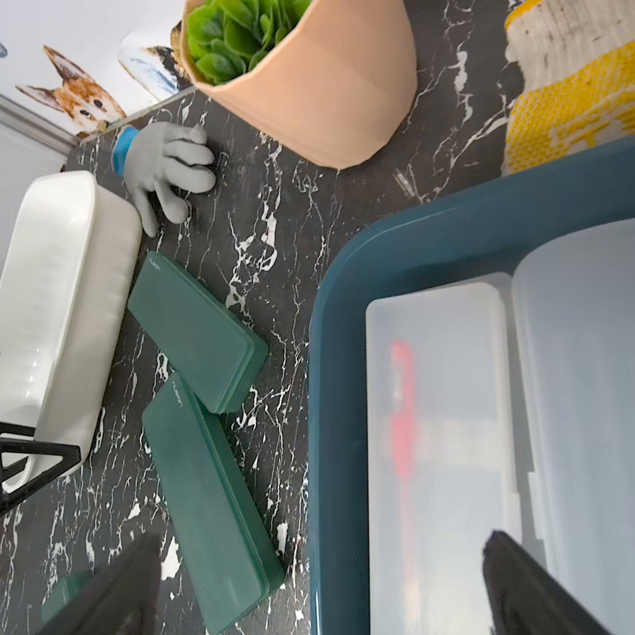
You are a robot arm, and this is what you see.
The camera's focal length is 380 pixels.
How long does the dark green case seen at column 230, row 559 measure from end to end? 193 mm
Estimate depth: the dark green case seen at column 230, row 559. 289 mm
